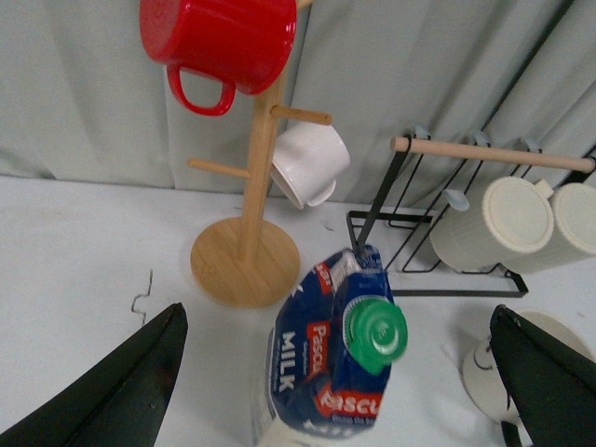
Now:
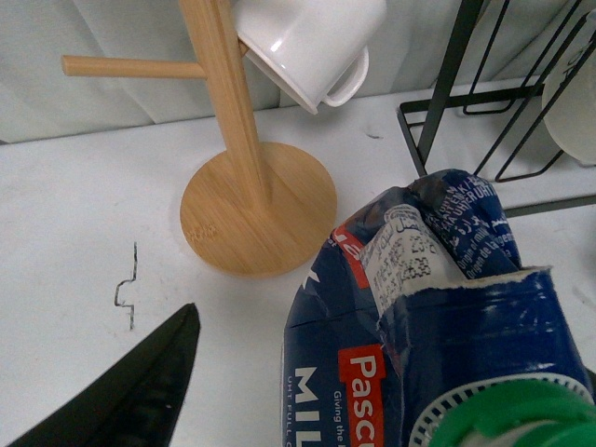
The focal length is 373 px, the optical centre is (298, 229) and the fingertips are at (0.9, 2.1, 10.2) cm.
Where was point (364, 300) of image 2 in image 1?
[324, 299]
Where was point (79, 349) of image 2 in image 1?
[100, 337]
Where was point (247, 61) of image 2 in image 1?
[269, 172]
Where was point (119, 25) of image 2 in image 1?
[188, 130]
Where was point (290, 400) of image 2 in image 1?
[278, 350]
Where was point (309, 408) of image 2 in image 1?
[289, 351]
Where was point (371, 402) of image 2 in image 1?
[322, 346]
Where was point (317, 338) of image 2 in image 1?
[297, 319]
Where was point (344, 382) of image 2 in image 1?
[309, 338]
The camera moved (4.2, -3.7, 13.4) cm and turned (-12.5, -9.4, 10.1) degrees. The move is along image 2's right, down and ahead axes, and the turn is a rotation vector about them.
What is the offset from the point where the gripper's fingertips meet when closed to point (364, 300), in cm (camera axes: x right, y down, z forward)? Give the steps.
In image 1: (324, 299)
Lens distortion: small
Corrected for the turn = (324, 299) rotated by (12.5, 9.4, -10.1) degrees = (391, 207)
Parallax in y = 207 − 300 = -93 px
Pixels from centre = 207 − 229 = -22 px
Depth = (focal length × move down − pixels from centre × move ahead) ÷ parallax = (373 × (-3.7) − (-22) × 13.4) ÷ (-93) = (-1380.1 − (-294.8)) ÷ (-93) = -1085.3 ÷ (-93) = 11.7 cm
Right of the camera = (x − centre x) × depth ÷ focal length = (364 − 298) × 11.7 ÷ 373 = 2.1 cm
Down from the camera = (y − centre y) × depth ÷ focal length = (300 − 229) × 11.7 ÷ 373 = 2.2 cm
From the fingertips = (right, down, depth) − fingertips = (2.1, 2.2, 11.7) − (0.9, 2.1, 10.2) = (1.2, 0.1, 1.5) cm
Would closing now pinch that exact spot? maybe
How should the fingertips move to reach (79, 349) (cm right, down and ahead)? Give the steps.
In image 1: (100, 337)
Lens distortion: small
Corrected for the turn = (100, 337) rotated by (12.5, 9.4, -10.1) degrees = (192, 273)
Parallax in x = 192 − 79 = 113 px
Pixels from centre = 192 − 298 = -106 px
Depth = (focal length × move right − pixels from centre × move ahead) ÷ parallax = (373 × 4.2 − (-106) × 13.4) ÷ 113 = (1566.6 − (-1420.4)) ÷ 113 = 2987 ÷ 113 = 26.4 cm
Right of the camera ≈ -15.6 cm
Down from the camera ≈ 8.7 cm
From the fingertips = (right, down, depth) − fingertips = (-15.6, 8.7, 26.4) − (0.9, 2.1, 10.2) = (-16.5, 6.6, 16.2) cm
Would closing now pinch that exact spot? no
